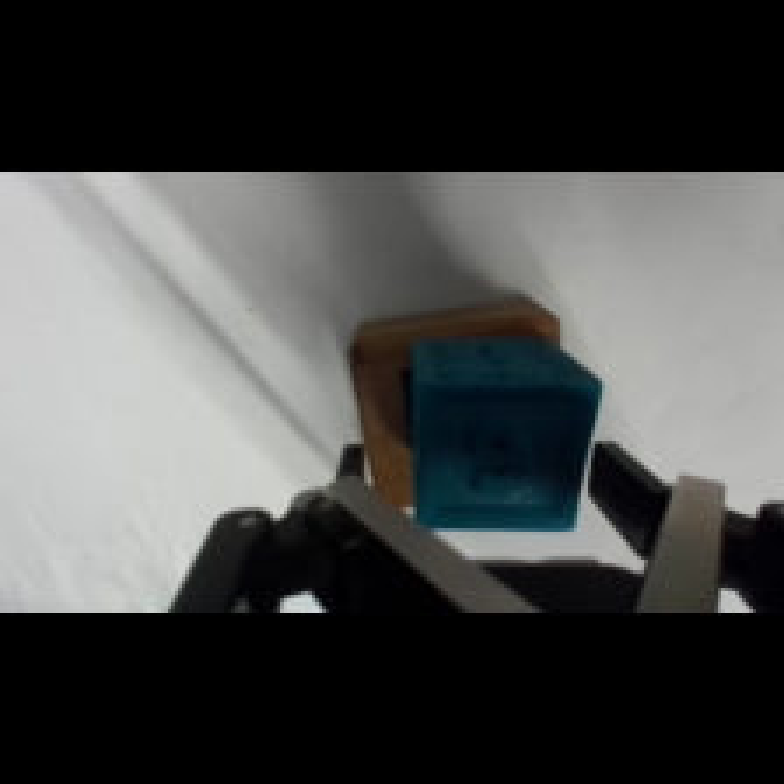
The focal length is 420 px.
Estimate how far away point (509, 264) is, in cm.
19.6
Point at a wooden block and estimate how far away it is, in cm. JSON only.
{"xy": [379, 355], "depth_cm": 17.6}
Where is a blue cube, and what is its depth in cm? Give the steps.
Location: (502, 428)
Endpoints: (414, 435), (589, 435)
Size in pixels = 589 - 414 = 175 px
Physical size: about 5.7 cm
Distance from the camera = focal length * physical size / size in pixels = 420 * 5.7 / 175 = 13.7 cm
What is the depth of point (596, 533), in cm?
25.2
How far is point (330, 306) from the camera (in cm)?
20.5
